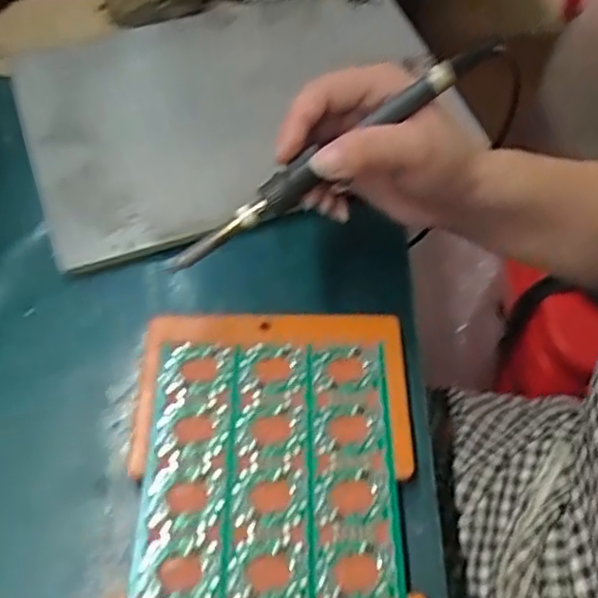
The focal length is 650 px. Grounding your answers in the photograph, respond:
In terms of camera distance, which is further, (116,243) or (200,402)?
(116,243)

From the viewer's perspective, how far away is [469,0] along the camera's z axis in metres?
1.124

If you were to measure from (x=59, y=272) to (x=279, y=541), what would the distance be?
21.4 centimetres

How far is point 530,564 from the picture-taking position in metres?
0.347

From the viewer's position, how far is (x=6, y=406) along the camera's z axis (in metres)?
0.352

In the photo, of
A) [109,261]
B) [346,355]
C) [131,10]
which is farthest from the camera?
[131,10]

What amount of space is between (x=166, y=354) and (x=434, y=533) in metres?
0.165

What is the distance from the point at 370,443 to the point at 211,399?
85 mm

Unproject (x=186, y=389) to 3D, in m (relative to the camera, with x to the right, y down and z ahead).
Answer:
(-0.059, 0.047, 0.342)

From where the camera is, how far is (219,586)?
0.945ft

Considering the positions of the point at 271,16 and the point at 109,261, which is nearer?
the point at 109,261

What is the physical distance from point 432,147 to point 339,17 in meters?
0.270

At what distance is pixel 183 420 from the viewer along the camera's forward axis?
33.2cm

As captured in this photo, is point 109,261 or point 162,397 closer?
point 162,397

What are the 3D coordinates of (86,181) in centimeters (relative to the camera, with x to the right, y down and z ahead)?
(-13.9, -7.7, 42.8)

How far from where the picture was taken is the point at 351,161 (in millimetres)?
327

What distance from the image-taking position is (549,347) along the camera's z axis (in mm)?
751

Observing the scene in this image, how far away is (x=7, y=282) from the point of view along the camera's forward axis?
0.396 m

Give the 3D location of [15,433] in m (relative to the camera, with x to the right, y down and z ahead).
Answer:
(-0.148, 0.070, 0.343)

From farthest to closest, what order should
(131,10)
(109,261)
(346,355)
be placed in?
(131,10) > (109,261) > (346,355)

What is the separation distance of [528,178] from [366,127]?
120mm

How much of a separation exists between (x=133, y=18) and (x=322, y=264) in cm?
28.4

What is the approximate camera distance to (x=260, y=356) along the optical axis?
35.4cm
